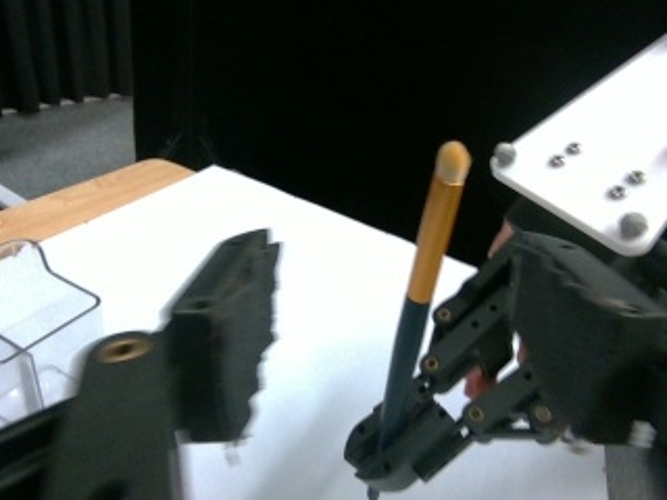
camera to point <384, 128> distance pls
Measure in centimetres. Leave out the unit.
125.4
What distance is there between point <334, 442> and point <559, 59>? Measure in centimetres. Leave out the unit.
101.4
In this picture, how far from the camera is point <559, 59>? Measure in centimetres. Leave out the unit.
98.4
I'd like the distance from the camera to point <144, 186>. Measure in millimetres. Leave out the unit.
567
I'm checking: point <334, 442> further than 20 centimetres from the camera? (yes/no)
yes
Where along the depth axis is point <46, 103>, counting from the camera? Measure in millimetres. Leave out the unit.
2143
